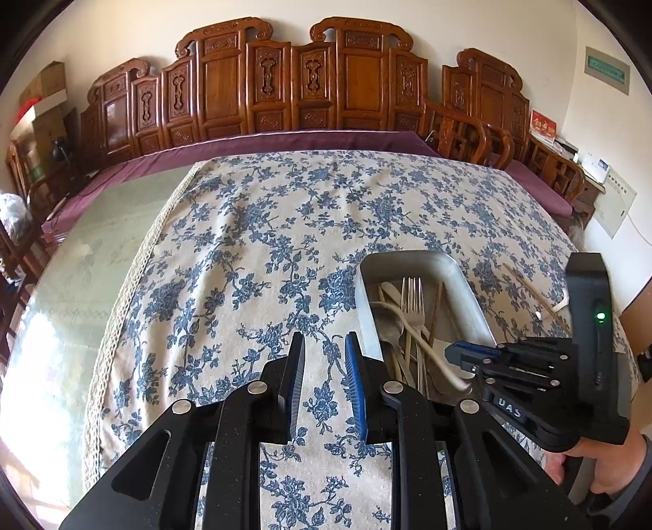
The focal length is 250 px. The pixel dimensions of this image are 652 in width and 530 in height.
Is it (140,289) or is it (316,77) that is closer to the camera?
(140,289)

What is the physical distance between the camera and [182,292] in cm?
29.2

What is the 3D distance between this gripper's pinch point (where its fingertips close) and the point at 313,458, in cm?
13.3

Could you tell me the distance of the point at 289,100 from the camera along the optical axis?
0.987 m

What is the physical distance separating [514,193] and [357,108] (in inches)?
33.92

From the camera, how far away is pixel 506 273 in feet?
1.096

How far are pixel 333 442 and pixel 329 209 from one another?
34.8 cm

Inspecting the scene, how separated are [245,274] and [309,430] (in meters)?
0.206

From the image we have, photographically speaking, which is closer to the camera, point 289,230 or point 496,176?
point 289,230

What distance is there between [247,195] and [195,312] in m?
0.263

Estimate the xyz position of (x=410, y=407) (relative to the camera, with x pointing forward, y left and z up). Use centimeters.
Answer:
(6.9, -2.7, -4.2)

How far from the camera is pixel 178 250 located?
13.50 inches

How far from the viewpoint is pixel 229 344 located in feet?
0.826

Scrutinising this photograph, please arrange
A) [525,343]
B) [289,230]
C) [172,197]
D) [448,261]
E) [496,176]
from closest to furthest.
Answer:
1. [525,343]
2. [448,261]
3. [289,230]
4. [172,197]
5. [496,176]

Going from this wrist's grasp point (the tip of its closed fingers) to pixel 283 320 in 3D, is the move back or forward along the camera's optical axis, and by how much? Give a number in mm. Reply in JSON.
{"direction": "forward", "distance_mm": 144}

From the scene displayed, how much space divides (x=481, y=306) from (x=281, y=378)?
0.305 m

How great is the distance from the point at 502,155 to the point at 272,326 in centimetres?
99.3

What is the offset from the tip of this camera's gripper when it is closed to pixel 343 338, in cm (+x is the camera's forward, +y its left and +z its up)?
(13.1, -1.9, -3.1)

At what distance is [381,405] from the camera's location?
0.252ft

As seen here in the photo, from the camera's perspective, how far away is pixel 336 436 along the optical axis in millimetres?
193

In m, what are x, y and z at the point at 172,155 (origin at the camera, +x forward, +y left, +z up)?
(0.933, 0.731, 0.586)

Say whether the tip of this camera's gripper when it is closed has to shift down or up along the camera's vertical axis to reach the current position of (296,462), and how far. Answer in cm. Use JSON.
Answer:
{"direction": "down", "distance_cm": 12.8}

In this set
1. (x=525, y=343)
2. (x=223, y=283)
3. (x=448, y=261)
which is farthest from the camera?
(x=223, y=283)

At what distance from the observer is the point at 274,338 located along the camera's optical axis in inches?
10.21

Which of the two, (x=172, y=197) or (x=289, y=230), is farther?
(x=172, y=197)

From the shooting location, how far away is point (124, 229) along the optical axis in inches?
15.20

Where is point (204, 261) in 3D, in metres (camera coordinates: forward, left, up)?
(0.323, 0.170, 0.022)
